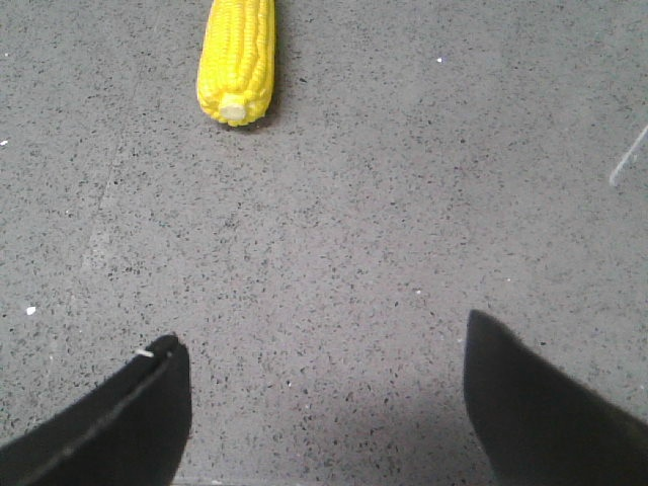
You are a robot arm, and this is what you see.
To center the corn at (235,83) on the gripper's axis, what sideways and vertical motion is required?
Left: 0.059 m and up: 0.047 m.

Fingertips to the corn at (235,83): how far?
~0.241 m.

